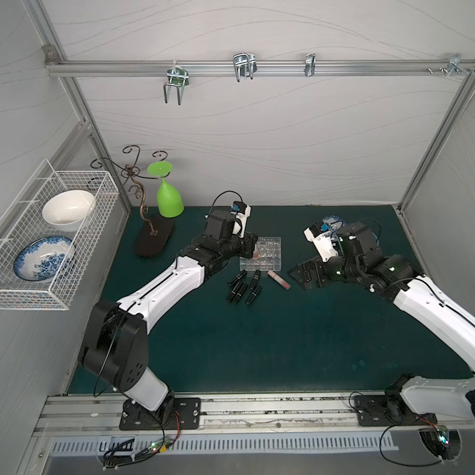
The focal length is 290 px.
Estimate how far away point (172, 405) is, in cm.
67.9
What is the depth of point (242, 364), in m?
0.831
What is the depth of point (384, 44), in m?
0.811
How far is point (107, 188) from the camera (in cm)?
76.2
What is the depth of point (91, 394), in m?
0.773
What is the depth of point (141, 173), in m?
0.889
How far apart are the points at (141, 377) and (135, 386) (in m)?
0.014
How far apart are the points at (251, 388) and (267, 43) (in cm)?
95.4
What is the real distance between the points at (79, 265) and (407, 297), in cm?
66.8
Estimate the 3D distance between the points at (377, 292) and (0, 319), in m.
0.785
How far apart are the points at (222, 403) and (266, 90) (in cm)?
92.1
